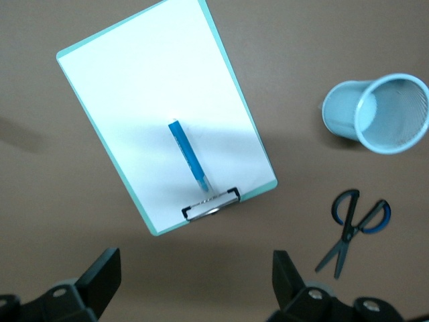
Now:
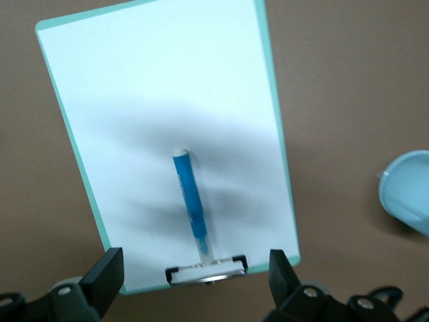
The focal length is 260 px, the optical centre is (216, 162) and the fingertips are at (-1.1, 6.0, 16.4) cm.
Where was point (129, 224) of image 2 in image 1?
[152, 187]
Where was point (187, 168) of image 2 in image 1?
[179, 131]
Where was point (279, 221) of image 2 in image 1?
[255, 157]
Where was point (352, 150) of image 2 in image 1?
[296, 93]
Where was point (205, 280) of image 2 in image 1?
[210, 211]
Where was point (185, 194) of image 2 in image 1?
[182, 150]
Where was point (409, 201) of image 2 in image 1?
[343, 119]
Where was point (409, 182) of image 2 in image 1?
[341, 105]
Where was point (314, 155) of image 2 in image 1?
[269, 103]
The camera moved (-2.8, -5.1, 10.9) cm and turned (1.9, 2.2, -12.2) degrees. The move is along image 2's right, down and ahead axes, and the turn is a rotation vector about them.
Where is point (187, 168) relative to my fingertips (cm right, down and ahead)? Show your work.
In image 1: (179, 131)
Lens distortion: small
Without the rotation = (179, 131) rotated by (-1.9, -2.2, 12.2) degrees = (176, 131)
Disparity in y = 131 − 168 = -37 px
Pixels from centre = 131 − 162 = -31 px
Depth = (focal length × move down − pixels from centre × move ahead) ÷ disparity = (260 × (-5.1) − (-31) × 10.9) ÷ (-37) = (-1326 − (-337.9)) ÷ (-37) = -988.1 ÷ (-37) = 26.7 cm
Right of the camera = (x − centre x) × depth ÷ focal length = (187 − 216) × 26.7 ÷ 260 = -3.0 cm
Down from the camera = (y − centre y) × depth ÷ focal length = (168 − 162) × 26.7 ÷ 260 = 0.6 cm
From the fingertips = (right, down, depth) − fingertips = (-3.0, 0.6, 26.7) − (-1.1, 6.0, 16.4) = (-1.9, -5.4, 10.3) cm
Between the fingers? no
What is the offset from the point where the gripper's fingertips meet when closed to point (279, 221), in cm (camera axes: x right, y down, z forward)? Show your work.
In image 1: (255, 157)
Lens distortion: small
Without the rotation = (255, 157) rotated by (-1.9, -2.2, 12.2) degrees = (244, 173)
Disparity in y = 173 − 221 = -48 px
Pixels from centre = 173 − 162 = 11 px
Depth = (focal length × move down − pixels from centre × move ahead) ÷ disparity = (260 × (-5.1) − 11 × 10.9) ÷ (-48) = (-1326 − 119.9) ÷ (-48) = -1445.9 ÷ (-48) = 30.1 cm
Right of the camera = (x − centre x) × depth ÷ focal length = (279 − 216) × 30.1 ÷ 260 = 7.3 cm
Down from the camera = (y − centre y) × depth ÷ focal length = (221 − 162) × 30.1 ÷ 260 = 6.8 cm
From the fingertips = (right, down, depth) − fingertips = (7.3, 6.8, 30.1) − (-1.1, 6.0, 16.4) = (8.4, 0.8, 13.7) cm
Between the fingers? no
